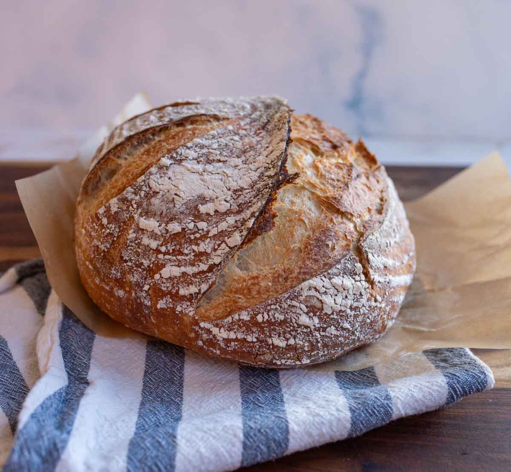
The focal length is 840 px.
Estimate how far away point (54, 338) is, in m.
0.551
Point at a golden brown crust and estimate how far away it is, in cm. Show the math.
Location: (243, 233)
Endpoints: (80, 194), (412, 271)
Apparent size = √((412 - 80)² + (271 - 194)²) = 341 px
True size ≈ 22.0 cm
Distance from the camera = focal length · true size / apparent size = 840 · 22.0 / 341 = 54.2 cm
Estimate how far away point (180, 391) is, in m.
0.531
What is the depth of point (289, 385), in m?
0.537
